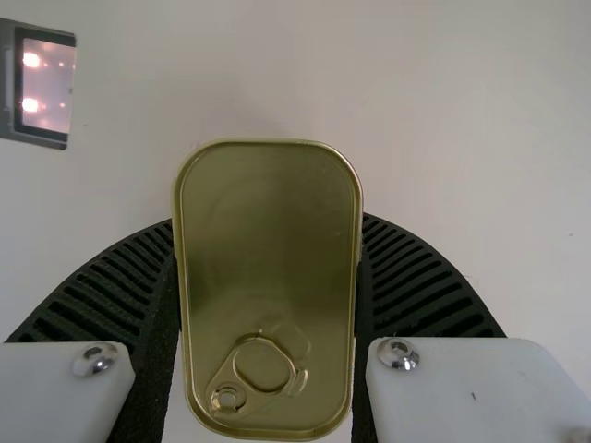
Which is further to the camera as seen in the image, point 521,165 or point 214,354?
point 521,165

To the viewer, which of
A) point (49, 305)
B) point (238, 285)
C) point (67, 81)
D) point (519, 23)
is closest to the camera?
point (49, 305)

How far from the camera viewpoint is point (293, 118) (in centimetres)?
18.7

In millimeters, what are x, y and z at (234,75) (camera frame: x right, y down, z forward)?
(-32, -73, 185)

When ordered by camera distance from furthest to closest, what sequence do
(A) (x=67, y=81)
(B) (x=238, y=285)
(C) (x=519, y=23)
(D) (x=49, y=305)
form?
(A) (x=67, y=81)
(C) (x=519, y=23)
(B) (x=238, y=285)
(D) (x=49, y=305)

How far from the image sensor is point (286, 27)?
0.590 ft

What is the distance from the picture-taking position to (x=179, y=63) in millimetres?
187

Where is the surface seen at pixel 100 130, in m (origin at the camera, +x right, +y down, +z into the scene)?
(-0.107, -0.047, 0.196)

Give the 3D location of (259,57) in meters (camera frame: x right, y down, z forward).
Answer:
(-0.019, -0.081, 0.183)

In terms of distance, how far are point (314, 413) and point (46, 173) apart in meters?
0.193

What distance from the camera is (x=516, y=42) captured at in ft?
0.570

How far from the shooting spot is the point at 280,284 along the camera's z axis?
0.107 meters

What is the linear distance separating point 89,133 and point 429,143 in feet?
0.600

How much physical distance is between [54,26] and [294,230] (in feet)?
0.606

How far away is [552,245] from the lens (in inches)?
7.39

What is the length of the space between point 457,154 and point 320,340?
0.126 metres

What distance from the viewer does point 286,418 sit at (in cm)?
11.3

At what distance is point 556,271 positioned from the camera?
19.0 centimetres

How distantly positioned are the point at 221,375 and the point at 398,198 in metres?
0.124

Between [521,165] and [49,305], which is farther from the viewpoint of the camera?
[521,165]

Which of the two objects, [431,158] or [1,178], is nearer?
[431,158]

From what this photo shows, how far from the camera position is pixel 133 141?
0.195 meters

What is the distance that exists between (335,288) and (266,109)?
11.4cm
